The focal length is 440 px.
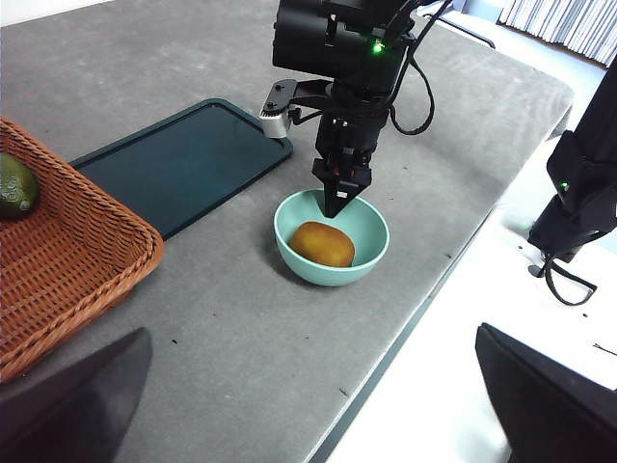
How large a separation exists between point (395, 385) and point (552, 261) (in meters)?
0.265

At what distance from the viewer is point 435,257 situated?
1.690ft

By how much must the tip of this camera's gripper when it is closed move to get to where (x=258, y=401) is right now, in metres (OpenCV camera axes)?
(-0.049, 0.114, 0.249)

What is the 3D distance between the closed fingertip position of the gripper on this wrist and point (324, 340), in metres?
0.305

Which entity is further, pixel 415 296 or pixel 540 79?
pixel 540 79

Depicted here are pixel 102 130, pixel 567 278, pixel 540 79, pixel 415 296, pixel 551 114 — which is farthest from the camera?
pixel 540 79

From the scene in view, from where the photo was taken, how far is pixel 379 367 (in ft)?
1.355

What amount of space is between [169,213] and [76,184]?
0.098 metres

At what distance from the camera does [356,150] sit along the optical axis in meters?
0.429

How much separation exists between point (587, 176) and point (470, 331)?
0.203m

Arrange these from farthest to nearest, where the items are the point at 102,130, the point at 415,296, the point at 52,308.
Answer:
the point at 102,130 > the point at 415,296 > the point at 52,308

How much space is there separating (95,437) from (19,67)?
73.1cm

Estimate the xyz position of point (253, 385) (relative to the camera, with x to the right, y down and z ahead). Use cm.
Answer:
(-5.5, 13.3, 38.0)

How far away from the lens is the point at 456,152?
0.667 meters

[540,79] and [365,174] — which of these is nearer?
[365,174]

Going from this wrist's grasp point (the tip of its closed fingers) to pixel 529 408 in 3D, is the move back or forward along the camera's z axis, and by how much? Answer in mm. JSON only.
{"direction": "back", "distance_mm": 27}

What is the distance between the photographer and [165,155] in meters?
0.556

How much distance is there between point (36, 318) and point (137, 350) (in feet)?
1.100

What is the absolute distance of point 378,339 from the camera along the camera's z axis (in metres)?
0.430

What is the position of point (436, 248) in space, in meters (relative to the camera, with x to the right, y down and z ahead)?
(0.144, 0.020, 0.525)

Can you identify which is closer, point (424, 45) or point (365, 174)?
point (365, 174)

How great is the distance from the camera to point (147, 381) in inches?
14.54

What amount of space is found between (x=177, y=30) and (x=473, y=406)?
0.758 meters

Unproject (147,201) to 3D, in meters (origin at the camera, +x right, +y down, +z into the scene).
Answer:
(-0.191, -0.035, 0.500)

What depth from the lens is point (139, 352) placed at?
115 mm

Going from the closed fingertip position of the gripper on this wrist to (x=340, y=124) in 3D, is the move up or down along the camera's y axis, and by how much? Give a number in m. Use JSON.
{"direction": "up", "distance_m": 0.131}

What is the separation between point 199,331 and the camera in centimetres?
40.6
